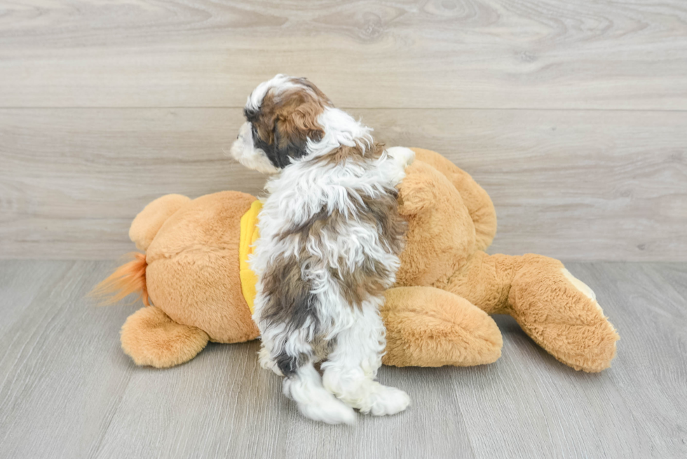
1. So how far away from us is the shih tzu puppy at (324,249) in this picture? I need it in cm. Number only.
50.7
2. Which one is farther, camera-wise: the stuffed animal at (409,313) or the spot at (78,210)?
spot at (78,210)
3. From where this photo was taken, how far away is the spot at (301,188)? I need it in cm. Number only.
51.0
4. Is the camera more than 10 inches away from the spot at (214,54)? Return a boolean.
true
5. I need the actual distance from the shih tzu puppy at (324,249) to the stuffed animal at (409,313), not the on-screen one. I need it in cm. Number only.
11.7
